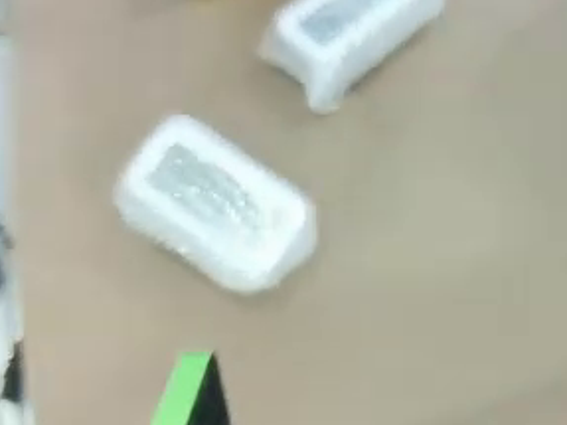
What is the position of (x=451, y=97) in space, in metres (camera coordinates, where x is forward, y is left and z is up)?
(0.624, -0.148, 0.102)

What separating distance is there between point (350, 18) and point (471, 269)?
0.24 meters

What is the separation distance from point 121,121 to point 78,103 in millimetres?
60

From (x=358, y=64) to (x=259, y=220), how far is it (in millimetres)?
181

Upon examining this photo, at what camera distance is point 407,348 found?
52.4cm

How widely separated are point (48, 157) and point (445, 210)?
37.5 centimetres

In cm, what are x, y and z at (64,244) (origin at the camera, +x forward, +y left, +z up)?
(62.2, 19.5, -2.9)

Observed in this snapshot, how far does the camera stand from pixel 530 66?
0.63 metres

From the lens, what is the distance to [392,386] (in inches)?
20.18

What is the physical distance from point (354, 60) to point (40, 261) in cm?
32.9

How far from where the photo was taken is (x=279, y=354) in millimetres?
541

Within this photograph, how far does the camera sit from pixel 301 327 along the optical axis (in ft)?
1.80

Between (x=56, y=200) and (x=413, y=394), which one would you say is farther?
(x=56, y=200)

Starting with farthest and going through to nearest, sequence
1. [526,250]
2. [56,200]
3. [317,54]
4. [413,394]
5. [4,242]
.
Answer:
[4,242] > [56,200] > [317,54] > [526,250] > [413,394]

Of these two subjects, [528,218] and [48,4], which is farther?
[48,4]

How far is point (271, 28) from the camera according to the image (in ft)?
2.31

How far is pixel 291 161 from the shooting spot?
62.3 centimetres

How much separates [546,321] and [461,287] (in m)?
0.07

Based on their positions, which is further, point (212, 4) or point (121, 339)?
point (212, 4)

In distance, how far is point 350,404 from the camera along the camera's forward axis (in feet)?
1.68

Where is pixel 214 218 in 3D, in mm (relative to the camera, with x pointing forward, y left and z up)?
(537, 52, -5)

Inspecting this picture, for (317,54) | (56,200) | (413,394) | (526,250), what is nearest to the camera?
(413,394)

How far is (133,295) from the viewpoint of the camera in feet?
1.92
